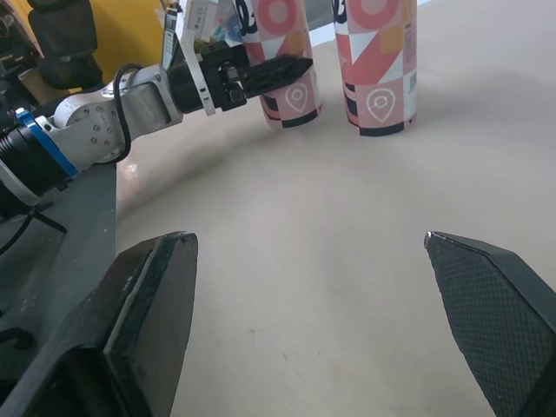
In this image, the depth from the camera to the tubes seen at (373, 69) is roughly 26.5 centimetres.
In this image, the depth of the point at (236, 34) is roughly 30.7 centimetres.
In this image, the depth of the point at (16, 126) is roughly 27.6 centimetres.
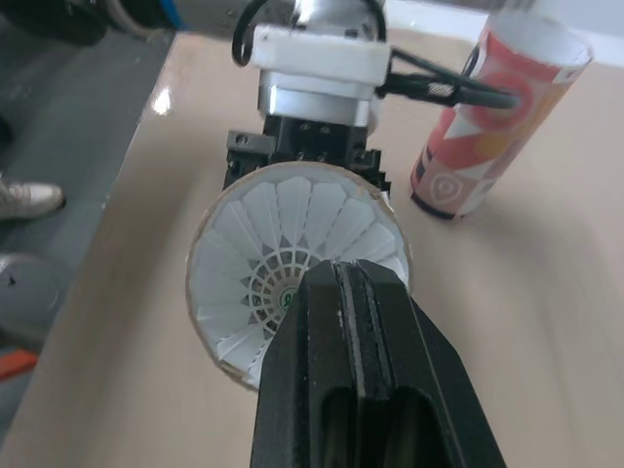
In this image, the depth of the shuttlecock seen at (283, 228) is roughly 13.3 centimetres.
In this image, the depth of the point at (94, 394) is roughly 20.5 centimetres.
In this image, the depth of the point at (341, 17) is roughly 18.6 centimetres.
